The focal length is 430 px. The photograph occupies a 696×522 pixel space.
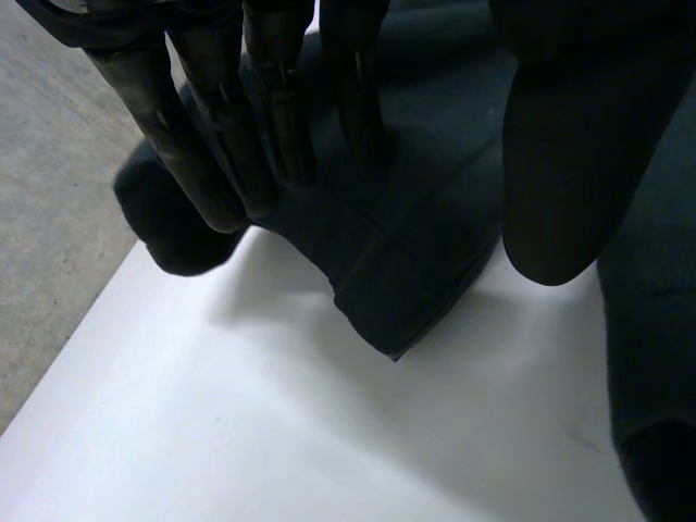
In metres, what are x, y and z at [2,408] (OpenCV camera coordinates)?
(-0.364, 0.151, 0.445)

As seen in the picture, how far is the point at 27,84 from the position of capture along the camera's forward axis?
441 mm

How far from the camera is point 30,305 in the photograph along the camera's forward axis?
0.46 meters

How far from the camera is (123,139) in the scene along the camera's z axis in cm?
50.6

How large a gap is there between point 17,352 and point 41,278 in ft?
0.27

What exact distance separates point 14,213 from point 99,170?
96 mm

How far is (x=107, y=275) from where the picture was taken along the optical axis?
505 millimetres

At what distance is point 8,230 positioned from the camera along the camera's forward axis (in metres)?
0.44

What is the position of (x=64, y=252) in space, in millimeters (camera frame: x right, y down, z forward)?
(-318, -13, 474)

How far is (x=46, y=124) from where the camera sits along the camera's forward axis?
454mm

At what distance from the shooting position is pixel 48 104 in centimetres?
45.4

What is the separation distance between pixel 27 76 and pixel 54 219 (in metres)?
0.15

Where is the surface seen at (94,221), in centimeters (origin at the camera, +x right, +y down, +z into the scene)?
(-29.5, -5.0, 49.1)

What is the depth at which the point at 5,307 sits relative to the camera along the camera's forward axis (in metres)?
0.44

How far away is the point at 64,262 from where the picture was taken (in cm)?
47.4

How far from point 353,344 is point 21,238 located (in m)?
0.41

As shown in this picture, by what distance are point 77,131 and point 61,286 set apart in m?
0.17
